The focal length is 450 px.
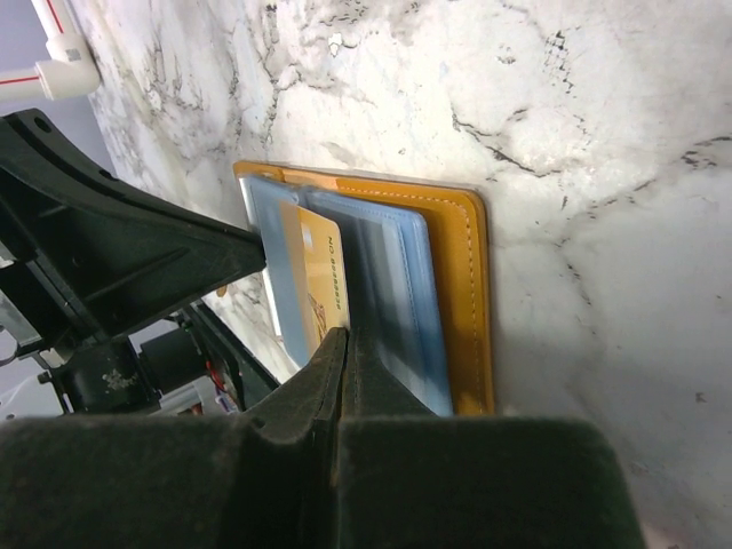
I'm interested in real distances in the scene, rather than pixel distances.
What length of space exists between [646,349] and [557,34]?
6.2 cm

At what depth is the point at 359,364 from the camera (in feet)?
0.34

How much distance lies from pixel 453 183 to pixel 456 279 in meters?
0.03

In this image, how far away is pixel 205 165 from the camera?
27.5 centimetres

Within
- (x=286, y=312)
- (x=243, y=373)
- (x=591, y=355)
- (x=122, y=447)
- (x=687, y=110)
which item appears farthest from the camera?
(x=243, y=373)

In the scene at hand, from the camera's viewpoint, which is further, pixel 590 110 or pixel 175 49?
pixel 175 49

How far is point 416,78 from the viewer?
0.361 feet

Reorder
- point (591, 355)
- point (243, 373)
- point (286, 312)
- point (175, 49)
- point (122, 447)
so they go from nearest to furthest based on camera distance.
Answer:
point (122, 447)
point (591, 355)
point (286, 312)
point (175, 49)
point (243, 373)

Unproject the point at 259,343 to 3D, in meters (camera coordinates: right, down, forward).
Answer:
(-0.082, 0.049, 0.333)

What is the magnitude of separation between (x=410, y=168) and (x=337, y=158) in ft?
0.12

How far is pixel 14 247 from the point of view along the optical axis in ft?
0.59

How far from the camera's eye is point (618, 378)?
0.10 meters

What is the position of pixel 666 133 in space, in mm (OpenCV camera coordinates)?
(48, -23, 72)

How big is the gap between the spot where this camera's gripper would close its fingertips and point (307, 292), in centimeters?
3.6

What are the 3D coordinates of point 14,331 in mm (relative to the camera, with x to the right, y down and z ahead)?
(-148, 22, 185)

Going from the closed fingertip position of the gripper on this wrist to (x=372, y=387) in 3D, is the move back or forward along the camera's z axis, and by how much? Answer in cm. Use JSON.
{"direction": "back", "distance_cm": 5.7}

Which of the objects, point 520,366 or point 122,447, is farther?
point 520,366

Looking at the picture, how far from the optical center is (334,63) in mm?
134

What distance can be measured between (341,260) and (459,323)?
39 millimetres

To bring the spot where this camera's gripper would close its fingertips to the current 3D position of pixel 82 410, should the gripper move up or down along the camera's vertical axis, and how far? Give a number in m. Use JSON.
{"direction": "down", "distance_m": 0.104}

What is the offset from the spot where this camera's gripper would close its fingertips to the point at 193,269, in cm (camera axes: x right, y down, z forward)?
(-7.7, -2.3, 6.3)

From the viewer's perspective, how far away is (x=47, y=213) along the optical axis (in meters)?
0.18

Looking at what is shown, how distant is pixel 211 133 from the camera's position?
0.804 feet

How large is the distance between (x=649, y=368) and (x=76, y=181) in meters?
0.21

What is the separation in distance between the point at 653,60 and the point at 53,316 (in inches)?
8.96

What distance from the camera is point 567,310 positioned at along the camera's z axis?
10.0cm

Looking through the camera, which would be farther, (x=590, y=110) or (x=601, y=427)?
(x=601, y=427)
